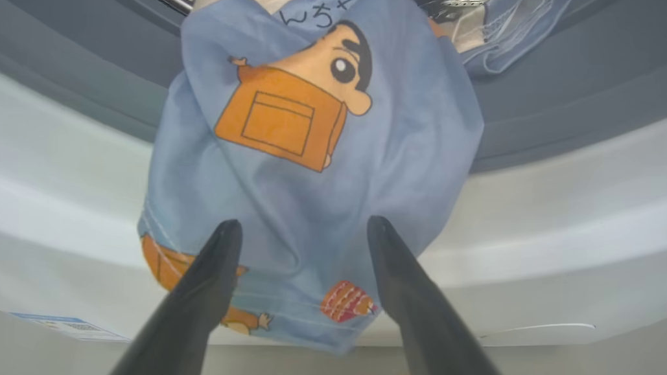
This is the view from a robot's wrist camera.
less depth (pixel x=623, y=356 vs pixel x=152, y=102): pixel x=152, y=102
pixel x=199, y=19 to pixel x=281, y=319 dist (millimeters): 96
sensor-to-pixel x=273, y=364 distance (millimeters): 344
measured depth of pixel x=10, y=341 (millimeters): 330
pixel x=281, y=319 camera range (millimeters): 105
pixel x=199, y=19 depth value (millimeters): 88
3D dist pixel x=152, y=102 to pixel x=10, y=341 (millimeters): 425
